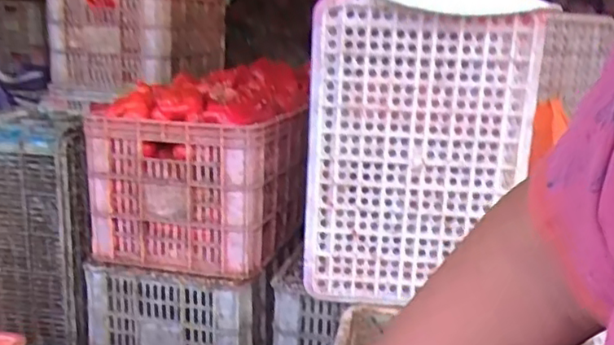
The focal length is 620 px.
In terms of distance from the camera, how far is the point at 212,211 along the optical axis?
109.6cm

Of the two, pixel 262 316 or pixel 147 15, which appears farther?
pixel 147 15

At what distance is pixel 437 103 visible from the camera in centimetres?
98.1

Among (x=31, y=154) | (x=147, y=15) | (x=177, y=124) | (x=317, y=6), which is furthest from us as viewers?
(x=147, y=15)

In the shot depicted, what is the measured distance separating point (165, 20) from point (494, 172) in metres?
0.844

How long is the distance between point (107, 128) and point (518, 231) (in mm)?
855

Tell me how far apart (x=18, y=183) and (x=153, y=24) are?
47.4 cm

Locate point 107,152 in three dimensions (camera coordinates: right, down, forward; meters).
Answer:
(-0.354, -0.035, 1.104)

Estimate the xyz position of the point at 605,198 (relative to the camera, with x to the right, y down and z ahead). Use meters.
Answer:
(0.106, 0.009, 0.221)

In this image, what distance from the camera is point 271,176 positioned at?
1.186m

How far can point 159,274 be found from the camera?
114.7 centimetres

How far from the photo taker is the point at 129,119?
3.552 ft

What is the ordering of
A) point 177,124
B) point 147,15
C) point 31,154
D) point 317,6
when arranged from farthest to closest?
point 147,15 → point 31,154 → point 177,124 → point 317,6

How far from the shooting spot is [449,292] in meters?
0.398

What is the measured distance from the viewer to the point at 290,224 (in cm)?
131.1

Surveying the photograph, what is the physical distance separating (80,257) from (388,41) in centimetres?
75.5

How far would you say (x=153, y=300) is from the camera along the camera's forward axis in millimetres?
1163

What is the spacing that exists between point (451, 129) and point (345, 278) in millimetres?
302

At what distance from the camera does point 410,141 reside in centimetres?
98.8

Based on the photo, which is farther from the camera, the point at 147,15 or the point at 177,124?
the point at 147,15

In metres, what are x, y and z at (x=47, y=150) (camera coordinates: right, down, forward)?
(-0.494, -0.043, 1.183)

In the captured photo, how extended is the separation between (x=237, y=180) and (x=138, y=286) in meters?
0.282

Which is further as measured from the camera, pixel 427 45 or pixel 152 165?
pixel 152 165
